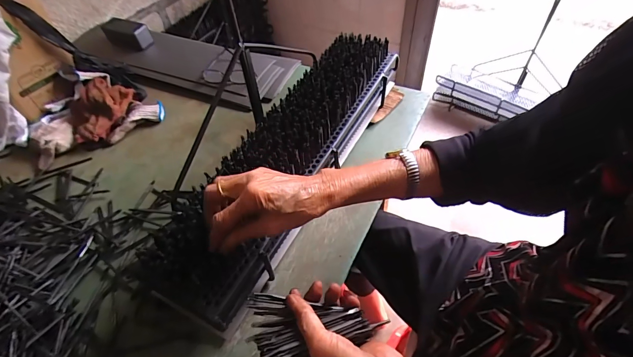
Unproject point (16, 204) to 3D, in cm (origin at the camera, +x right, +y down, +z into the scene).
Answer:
(-54.5, 4.7, 60.4)

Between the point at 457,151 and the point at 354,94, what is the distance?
0.783ft

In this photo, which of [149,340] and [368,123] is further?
[368,123]

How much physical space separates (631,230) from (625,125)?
0.227ft

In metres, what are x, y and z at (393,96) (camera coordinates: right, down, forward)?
(0.169, -0.178, 0.729)

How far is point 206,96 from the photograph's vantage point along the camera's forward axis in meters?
0.79

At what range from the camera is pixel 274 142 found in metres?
0.49

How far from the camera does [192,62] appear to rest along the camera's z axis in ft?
2.79

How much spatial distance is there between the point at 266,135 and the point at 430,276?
33.8 centimetres

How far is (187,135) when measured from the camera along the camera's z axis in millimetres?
727

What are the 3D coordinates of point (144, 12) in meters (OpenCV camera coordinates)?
(-0.630, -0.607, 1.217)

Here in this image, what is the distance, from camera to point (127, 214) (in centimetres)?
57.8

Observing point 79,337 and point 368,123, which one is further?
point 368,123

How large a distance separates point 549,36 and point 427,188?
224.0 centimetres

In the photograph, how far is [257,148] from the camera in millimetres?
490

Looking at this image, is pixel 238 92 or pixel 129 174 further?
pixel 238 92

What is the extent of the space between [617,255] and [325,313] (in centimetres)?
24.4

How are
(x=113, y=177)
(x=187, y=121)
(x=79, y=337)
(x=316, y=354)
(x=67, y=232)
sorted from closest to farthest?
(x=316, y=354) < (x=79, y=337) < (x=67, y=232) < (x=113, y=177) < (x=187, y=121)

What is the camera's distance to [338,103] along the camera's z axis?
553 mm

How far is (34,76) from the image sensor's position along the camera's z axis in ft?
2.36

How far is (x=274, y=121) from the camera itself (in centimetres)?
52.6

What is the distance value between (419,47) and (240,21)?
90.1 centimetres

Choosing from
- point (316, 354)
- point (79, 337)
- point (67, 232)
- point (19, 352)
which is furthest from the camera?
point (67, 232)
